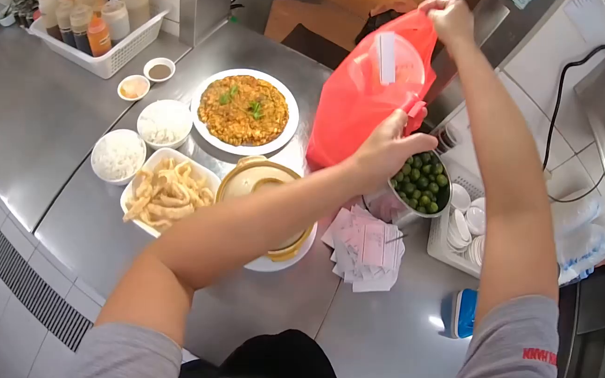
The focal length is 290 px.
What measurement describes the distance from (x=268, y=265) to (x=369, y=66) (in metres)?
0.347

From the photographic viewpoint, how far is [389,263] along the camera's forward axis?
1.577 ft

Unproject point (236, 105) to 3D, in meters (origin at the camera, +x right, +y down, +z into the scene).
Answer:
(-0.134, -0.174, 0.570)

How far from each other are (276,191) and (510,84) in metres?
0.476

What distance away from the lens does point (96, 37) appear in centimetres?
41.8

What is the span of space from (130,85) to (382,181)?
53.7 centimetres

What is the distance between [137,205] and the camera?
407 mm

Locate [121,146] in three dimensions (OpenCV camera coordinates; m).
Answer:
(-0.303, -0.070, 0.412)

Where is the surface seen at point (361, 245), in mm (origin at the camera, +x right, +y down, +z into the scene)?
(105, 99, 492)

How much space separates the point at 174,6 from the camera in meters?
0.526

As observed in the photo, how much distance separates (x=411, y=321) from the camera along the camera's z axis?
70.8cm

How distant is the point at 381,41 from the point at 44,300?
1616 millimetres

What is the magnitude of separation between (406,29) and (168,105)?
0.462 metres

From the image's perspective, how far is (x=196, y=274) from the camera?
238 millimetres

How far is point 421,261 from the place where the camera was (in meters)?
0.604

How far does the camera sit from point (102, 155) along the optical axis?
395 millimetres

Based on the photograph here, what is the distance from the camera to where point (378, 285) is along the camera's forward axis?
19.78 inches
